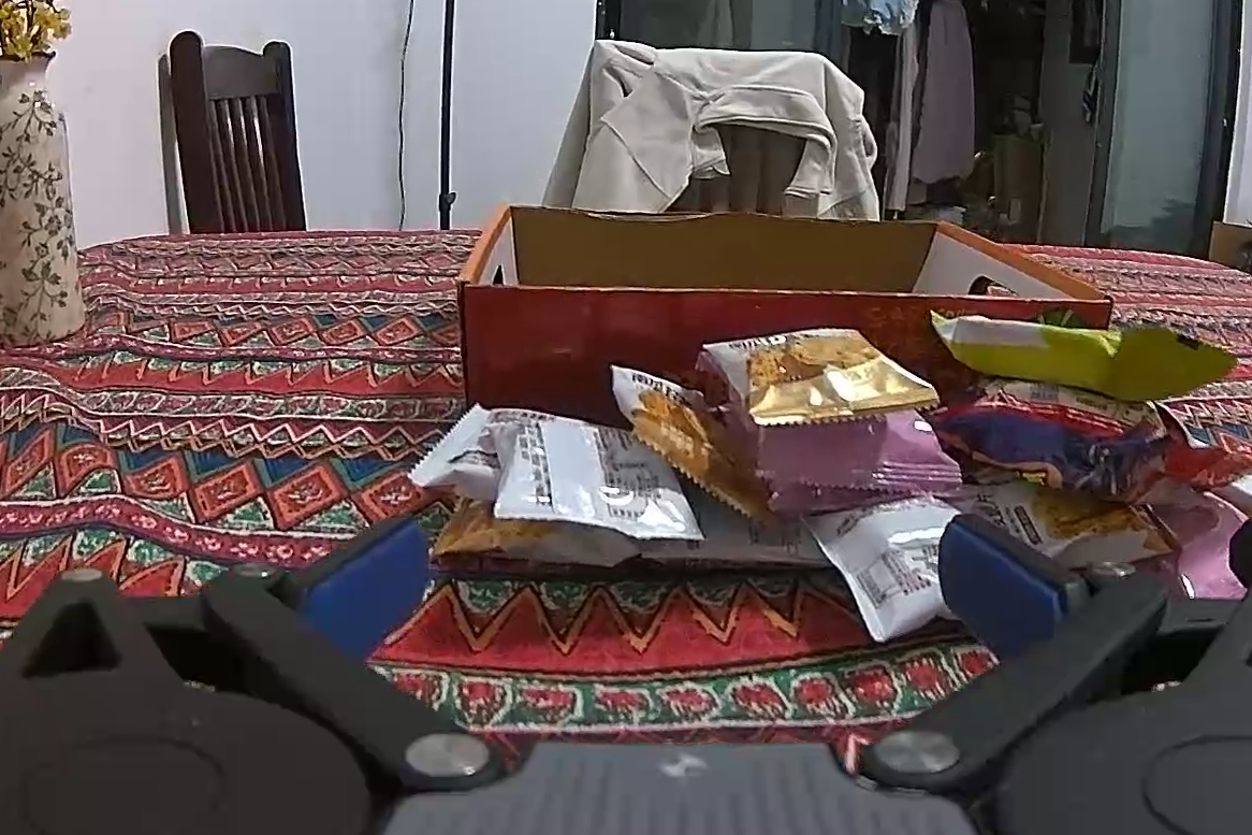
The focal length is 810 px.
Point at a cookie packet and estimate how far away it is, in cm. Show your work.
Location: (563, 469)
Endpoints: (501, 463), (682, 490)
Apparent size = sqrt((682 - 501)^2 + (490 - 463)^2) = 183 px
Actual size: about 5.8 cm
Depth = focal length * actual size / apparent size = 810 * 5.8 / 183 = 25.7 cm
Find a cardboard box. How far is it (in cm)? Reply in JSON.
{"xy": [563, 293], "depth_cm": 34.0}
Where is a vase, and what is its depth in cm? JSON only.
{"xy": [32, 289], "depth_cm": 40.1}
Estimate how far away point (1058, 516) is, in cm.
26.3
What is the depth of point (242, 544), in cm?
25.0
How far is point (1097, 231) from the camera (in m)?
2.635
